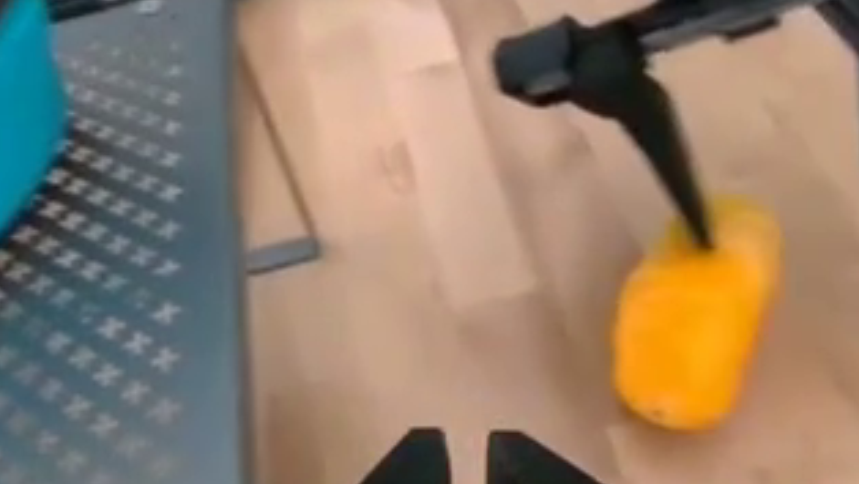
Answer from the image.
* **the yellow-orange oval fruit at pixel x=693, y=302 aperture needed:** 5 cm
